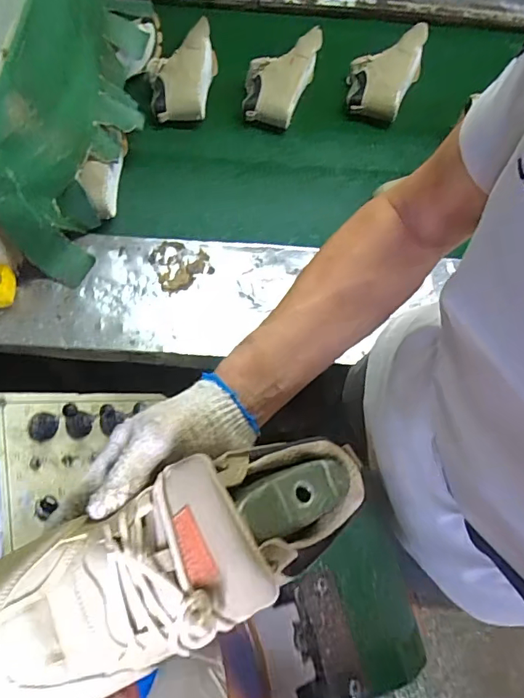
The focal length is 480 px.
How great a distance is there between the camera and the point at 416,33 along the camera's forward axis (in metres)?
1.115

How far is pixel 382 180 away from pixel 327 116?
0.648 ft

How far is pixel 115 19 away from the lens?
96.7 cm

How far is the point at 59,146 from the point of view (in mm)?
788

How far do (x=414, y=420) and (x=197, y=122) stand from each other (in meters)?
0.827

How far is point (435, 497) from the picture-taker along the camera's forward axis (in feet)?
1.649

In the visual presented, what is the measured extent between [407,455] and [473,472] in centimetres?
12.5

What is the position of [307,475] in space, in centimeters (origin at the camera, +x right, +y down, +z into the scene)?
(2.8, 8.3, 34.4)

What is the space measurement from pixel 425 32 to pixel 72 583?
1305 millimetres

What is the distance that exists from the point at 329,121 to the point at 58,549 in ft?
3.479

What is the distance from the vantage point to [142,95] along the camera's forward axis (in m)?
1.026

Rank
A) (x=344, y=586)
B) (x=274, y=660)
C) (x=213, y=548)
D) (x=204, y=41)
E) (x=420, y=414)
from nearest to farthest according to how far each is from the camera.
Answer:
(x=213, y=548) < (x=274, y=660) < (x=344, y=586) < (x=420, y=414) < (x=204, y=41)

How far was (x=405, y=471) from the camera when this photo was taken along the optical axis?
528 mm

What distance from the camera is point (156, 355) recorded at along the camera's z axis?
0.823m

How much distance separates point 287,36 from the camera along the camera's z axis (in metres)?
1.180

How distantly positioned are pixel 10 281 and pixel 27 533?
1.319 feet

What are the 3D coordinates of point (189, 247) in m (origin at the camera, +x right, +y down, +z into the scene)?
(-0.141, -0.195, 0.886)

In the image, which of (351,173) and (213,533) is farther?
(351,173)

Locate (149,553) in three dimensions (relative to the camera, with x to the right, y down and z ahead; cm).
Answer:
(-7.2, 12.5, 30.7)

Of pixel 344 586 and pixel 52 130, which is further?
pixel 52 130

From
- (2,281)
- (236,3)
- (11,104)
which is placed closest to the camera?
(11,104)

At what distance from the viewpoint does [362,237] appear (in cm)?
43.7

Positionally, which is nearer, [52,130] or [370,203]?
[370,203]
